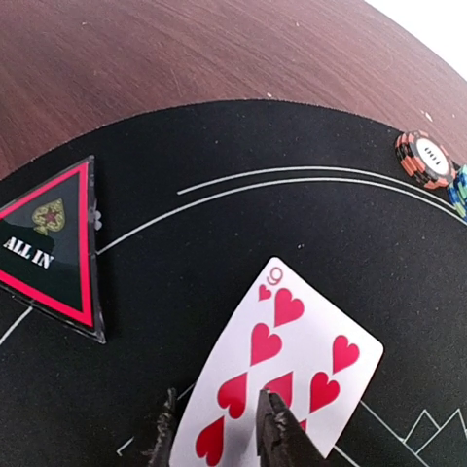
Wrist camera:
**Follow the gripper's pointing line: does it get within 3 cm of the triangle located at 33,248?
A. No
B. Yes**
A

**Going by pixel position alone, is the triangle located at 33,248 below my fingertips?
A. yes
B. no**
B

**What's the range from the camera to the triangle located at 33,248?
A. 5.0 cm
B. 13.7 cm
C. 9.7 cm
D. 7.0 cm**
C

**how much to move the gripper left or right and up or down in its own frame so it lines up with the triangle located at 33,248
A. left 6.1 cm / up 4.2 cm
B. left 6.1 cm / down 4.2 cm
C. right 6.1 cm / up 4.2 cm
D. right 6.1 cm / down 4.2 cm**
A

